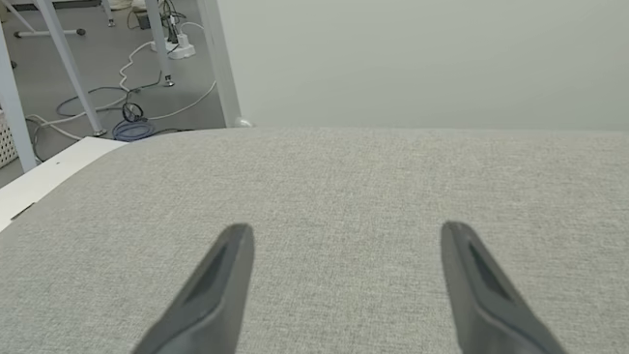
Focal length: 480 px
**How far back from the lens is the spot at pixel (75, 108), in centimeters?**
152.0cm

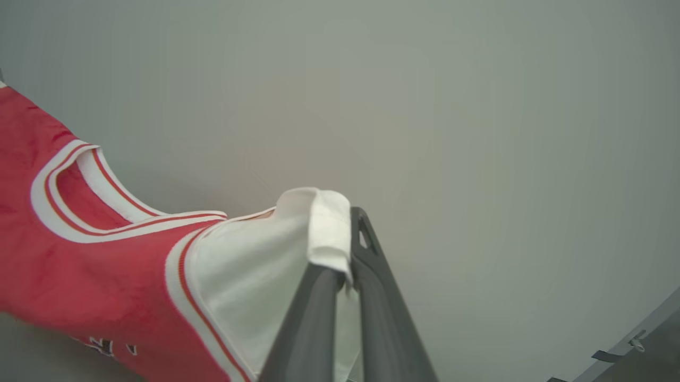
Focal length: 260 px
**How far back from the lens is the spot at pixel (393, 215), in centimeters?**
37.1cm

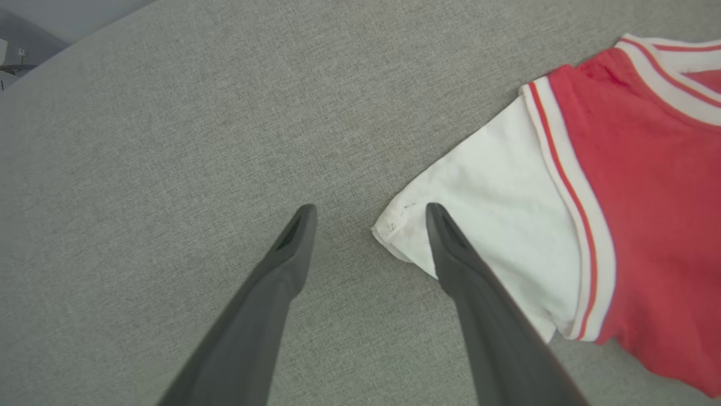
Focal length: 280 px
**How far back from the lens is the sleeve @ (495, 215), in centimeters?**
16.0cm

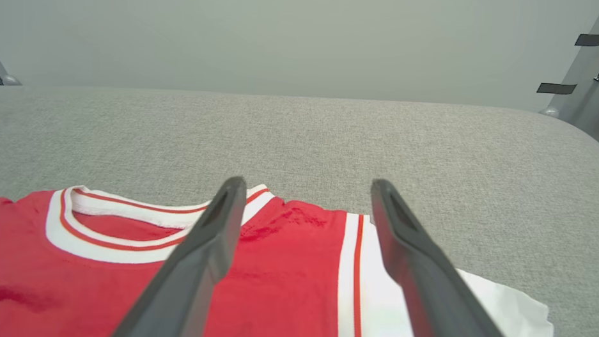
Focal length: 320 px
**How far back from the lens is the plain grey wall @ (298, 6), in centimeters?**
51.7cm

